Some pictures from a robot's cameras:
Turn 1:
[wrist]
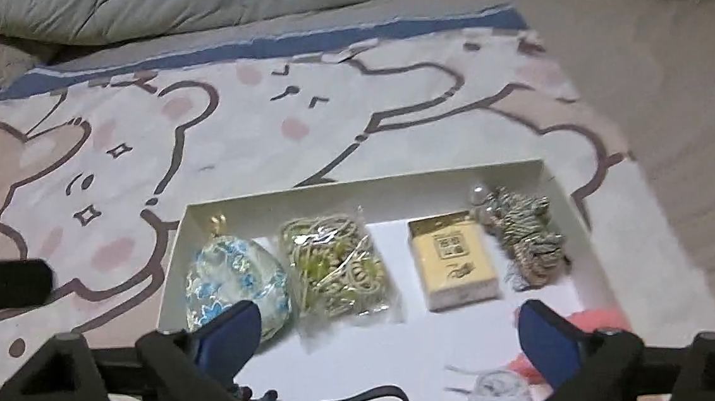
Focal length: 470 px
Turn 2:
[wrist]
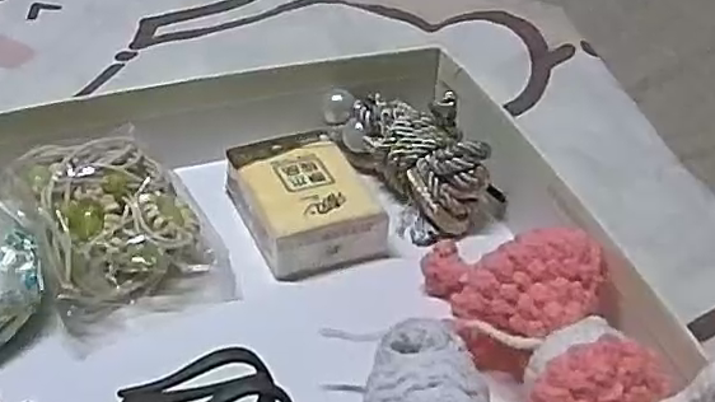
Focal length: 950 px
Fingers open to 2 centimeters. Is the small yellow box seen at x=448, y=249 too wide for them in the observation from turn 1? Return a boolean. true
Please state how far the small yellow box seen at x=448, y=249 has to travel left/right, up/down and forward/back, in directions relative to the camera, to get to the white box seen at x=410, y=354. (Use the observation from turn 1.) left by 3.0 centimeters, down by 7.3 centimeters and back by 3.3 centimeters
